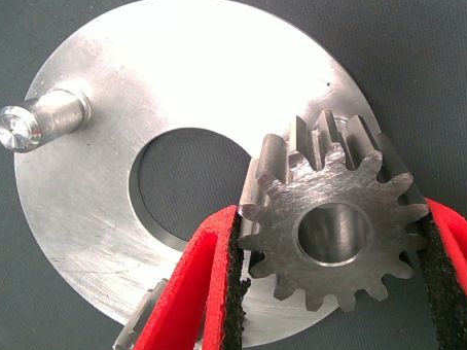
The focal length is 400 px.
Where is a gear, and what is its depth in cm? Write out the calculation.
Position in the image: (329, 215)
Opposite edges: (241, 208), (425, 214)
Size in pixels = √((425 - 241)² + (214 - 208)²) = 184 px
True size ≈ 3.8 cm
Depth = focal length · true size / size in pixels = 400 · 3.8 / 184 = 8.3 cm
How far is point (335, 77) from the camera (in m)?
0.128
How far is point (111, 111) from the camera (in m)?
0.136
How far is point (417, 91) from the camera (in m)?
0.134
